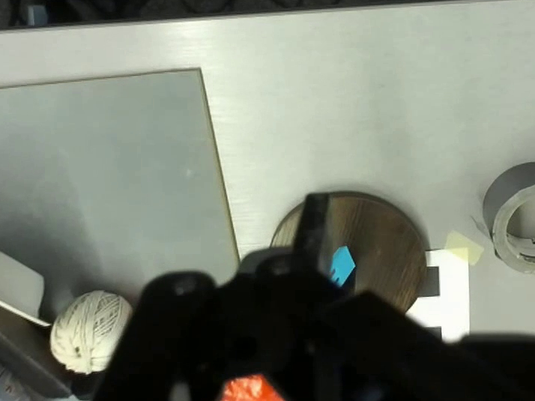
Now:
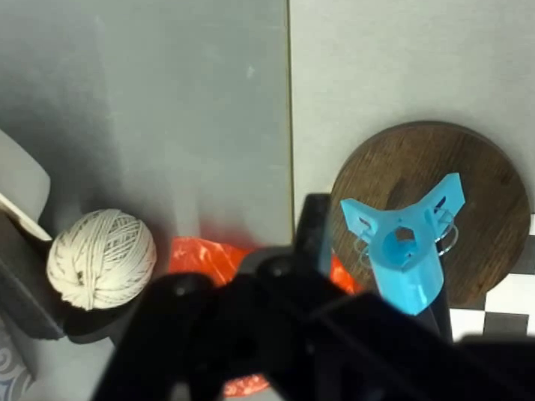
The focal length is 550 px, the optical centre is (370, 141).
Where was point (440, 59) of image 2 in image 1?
[336, 146]
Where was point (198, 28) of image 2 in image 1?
[143, 145]
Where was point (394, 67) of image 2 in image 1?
[301, 155]
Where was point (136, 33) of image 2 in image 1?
[94, 155]
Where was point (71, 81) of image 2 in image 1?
[48, 196]
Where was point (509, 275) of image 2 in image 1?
[419, 299]
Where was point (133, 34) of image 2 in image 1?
[91, 156]
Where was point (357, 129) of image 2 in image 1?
[281, 204]
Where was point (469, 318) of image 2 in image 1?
hidden
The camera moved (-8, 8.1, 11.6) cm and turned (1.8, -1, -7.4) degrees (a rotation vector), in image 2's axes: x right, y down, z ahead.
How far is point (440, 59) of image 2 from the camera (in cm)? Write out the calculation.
Match in image 1: (336, 146)
Lens distortion: small
With the camera's turn undone = (336, 146) rotated by (-1.8, 1, 7.4) degrees = (344, 159)
Shift in y = 159 - 59 = 100 px
Pixels from centre = 159 - 141 = 18 px
Depth = (focal length * move down - pixels from centre * move ahead) / shift = (550 * 8.1 - 18 * 11.6) / 100 = (4455 - 208.8) / 100 = 4246.2 / 100 = 42.5 cm
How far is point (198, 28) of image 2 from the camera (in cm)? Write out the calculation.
Match in image 1: (143, 145)
Lens distortion: small
With the camera's turn undone = (143, 145) rotated by (-1.8, 1, 7.4) degrees = (154, 134)
Shift in y = 134 - 28 = 106 px
Pixels from centre = 134 - 141 = -7 px
Depth = (focal length * move down - pixels from centre * move ahead) / shift = (550 * 8.1 - (-7) * 11.6) / 106 = (4455 - (-81.2)) / 106 = 4536.2 / 106 = 42.8 cm
